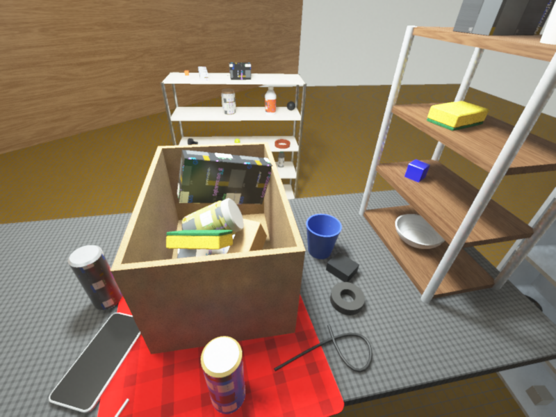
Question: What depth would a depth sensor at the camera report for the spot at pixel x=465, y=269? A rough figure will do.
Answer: 67 cm

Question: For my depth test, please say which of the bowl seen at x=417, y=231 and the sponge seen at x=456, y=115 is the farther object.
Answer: The bowl

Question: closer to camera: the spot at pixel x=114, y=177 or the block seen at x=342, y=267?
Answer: The block seen at x=342, y=267

